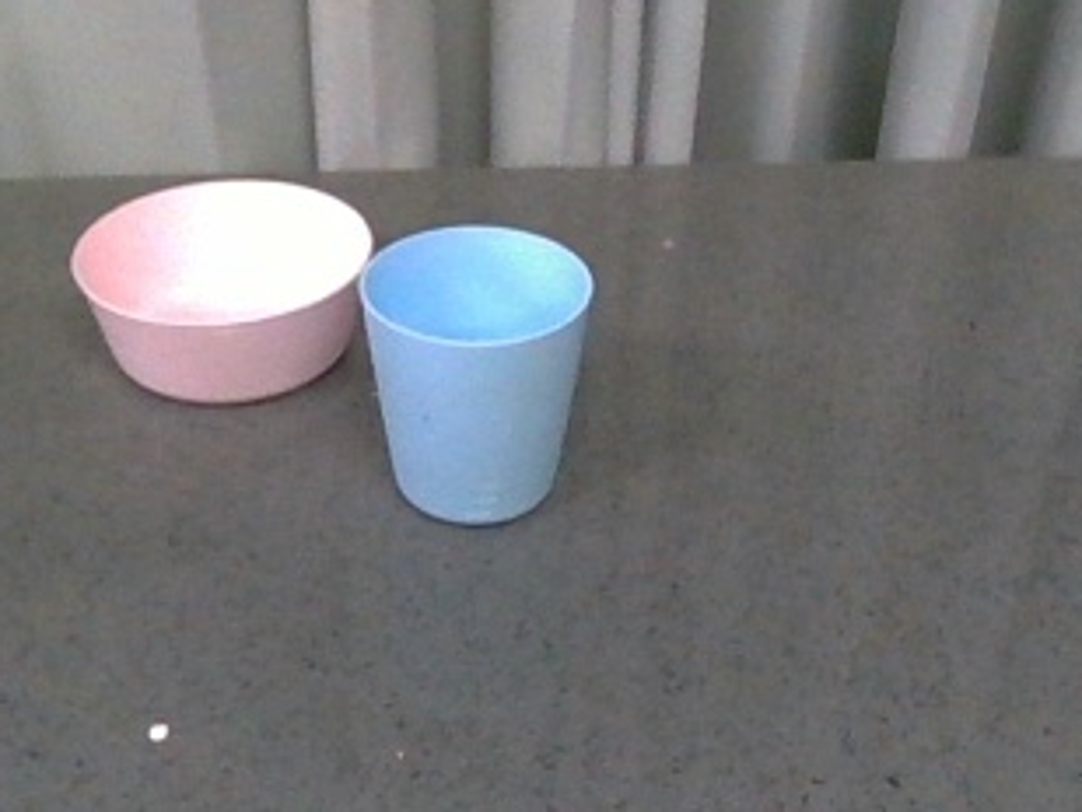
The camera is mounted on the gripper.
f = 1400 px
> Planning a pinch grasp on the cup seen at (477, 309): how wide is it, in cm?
6.6
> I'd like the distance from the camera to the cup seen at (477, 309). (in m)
0.500
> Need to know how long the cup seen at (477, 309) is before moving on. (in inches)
4.1
